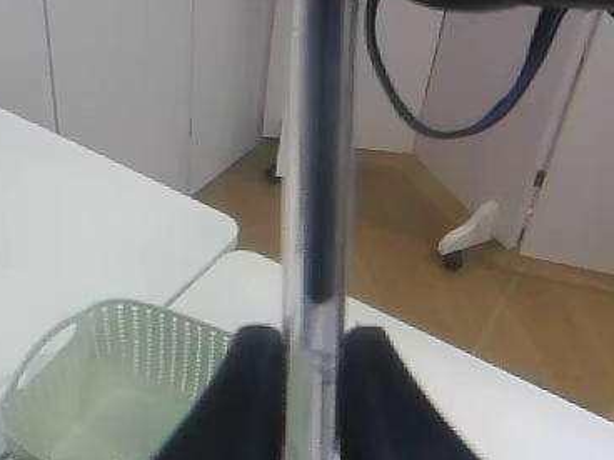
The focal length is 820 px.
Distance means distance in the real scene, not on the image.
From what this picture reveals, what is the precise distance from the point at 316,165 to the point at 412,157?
7.409 ft

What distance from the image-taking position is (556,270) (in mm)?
2053

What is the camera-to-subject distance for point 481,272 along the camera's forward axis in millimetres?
2020

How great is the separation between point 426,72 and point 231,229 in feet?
3.972

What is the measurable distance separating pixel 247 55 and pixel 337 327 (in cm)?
190.8

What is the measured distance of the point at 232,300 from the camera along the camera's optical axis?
804 millimetres

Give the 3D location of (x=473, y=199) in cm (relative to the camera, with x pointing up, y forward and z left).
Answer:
(7.8, 206.1, -41.6)

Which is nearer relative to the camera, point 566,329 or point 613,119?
point 613,119

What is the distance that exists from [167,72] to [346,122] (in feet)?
5.455

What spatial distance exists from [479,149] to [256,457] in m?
1.927

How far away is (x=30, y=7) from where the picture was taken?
128.5 centimetres

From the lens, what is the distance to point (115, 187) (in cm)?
92.2

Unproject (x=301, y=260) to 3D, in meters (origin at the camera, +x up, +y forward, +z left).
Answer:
(-0.004, 0.105, 0.001)

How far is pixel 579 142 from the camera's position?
1.711m

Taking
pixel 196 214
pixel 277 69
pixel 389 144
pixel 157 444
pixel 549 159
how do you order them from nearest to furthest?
1. pixel 157 444
2. pixel 196 214
3. pixel 549 159
4. pixel 277 69
5. pixel 389 144

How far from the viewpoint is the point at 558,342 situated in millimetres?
1869

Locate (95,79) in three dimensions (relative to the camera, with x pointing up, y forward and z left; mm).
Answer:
(281, 1507, 393)

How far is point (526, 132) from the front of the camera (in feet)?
5.806

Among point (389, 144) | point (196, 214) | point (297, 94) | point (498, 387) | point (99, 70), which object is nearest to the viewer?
point (297, 94)

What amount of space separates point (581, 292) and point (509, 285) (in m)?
0.174

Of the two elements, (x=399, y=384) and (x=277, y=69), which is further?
(x=277, y=69)

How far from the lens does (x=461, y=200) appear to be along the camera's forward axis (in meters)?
2.119
